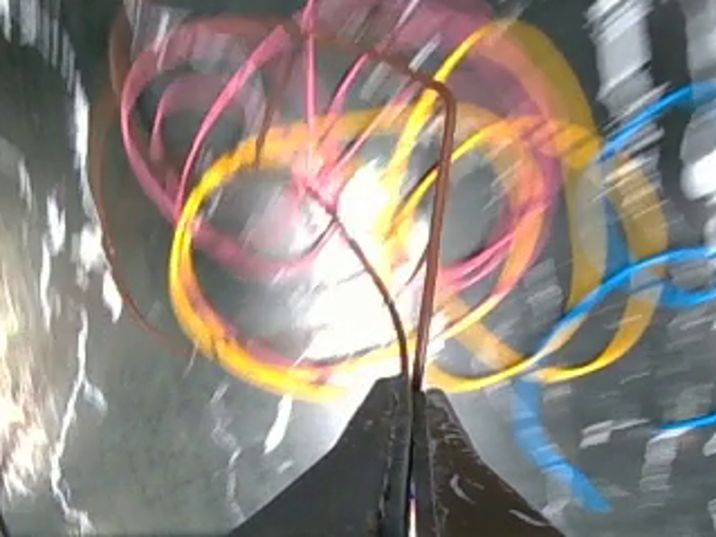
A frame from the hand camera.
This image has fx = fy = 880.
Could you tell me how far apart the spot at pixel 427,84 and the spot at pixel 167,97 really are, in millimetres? 85 mm
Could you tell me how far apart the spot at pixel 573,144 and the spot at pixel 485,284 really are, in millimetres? 58 mm
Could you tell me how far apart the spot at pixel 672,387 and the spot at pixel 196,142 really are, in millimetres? 197 mm
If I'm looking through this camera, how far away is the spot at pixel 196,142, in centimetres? Around 28.5 cm.
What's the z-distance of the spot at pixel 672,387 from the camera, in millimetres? Roughly 327 mm.
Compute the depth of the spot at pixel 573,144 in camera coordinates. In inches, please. About 12.1 in from the camera.
